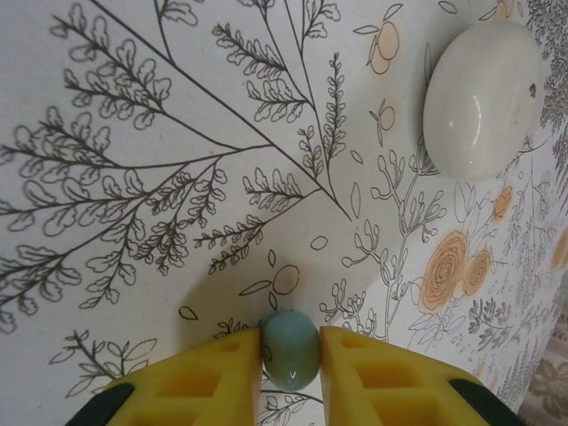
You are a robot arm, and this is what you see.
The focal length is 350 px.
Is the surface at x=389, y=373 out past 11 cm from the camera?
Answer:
No.
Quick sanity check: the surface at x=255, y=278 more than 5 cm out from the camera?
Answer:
Yes.
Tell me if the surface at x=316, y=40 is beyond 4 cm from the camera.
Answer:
Yes.
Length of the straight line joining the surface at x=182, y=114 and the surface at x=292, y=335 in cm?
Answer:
About 5.8 cm.
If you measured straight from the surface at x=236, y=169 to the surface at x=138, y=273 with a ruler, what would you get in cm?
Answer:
About 2.9 cm.
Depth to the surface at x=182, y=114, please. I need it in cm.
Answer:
About 6.4 cm.
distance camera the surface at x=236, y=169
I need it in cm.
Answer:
About 7.4 cm.
